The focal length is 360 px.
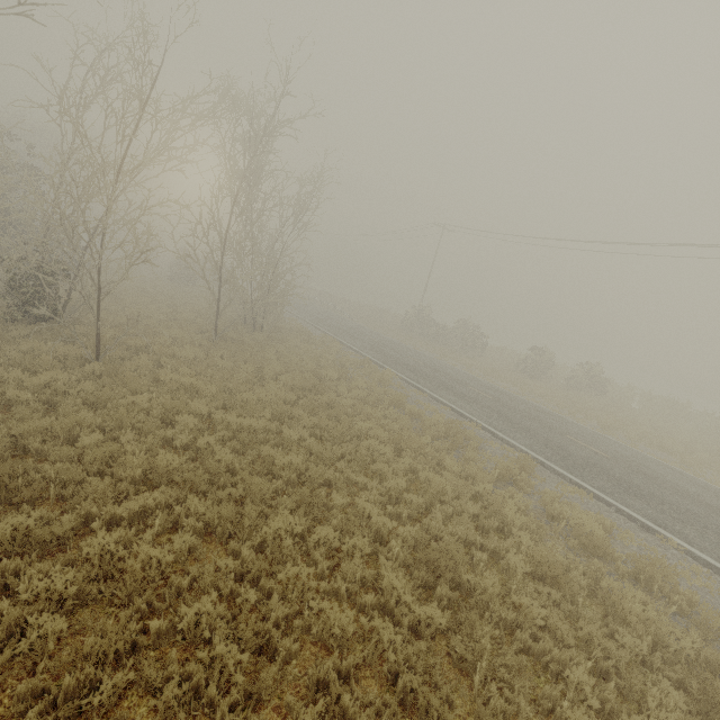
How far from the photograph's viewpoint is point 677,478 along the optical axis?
13.4 metres

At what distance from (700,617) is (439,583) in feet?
14.9

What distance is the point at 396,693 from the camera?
435 cm

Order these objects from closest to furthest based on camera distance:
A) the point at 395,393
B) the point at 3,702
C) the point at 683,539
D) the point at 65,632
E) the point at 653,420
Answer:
the point at 3,702
the point at 65,632
the point at 683,539
the point at 395,393
the point at 653,420

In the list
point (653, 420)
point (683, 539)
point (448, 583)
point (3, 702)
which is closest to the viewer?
point (3, 702)

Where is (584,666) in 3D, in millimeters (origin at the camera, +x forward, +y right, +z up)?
(4781, 2981, -4072)

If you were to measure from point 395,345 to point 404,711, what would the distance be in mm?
24788

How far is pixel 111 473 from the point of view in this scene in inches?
275

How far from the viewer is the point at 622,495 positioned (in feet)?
35.8

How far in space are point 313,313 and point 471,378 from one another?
1913 cm

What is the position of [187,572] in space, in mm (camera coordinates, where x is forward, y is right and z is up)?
(5328, -2556, -3139)

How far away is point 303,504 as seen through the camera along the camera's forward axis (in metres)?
7.08

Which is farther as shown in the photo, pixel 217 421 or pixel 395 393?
pixel 395 393

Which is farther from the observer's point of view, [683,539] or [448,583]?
[683,539]

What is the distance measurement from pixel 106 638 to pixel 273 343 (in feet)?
54.6

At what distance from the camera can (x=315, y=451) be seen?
9008 millimetres

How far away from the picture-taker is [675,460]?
16.5m

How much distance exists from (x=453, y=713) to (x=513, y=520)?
4.76 metres

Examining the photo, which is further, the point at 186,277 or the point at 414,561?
the point at 186,277

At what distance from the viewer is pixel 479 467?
10.2 meters

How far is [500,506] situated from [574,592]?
207cm

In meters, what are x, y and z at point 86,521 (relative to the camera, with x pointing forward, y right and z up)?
(5.85, -4.45, -2.62)

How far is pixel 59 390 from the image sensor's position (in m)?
9.30
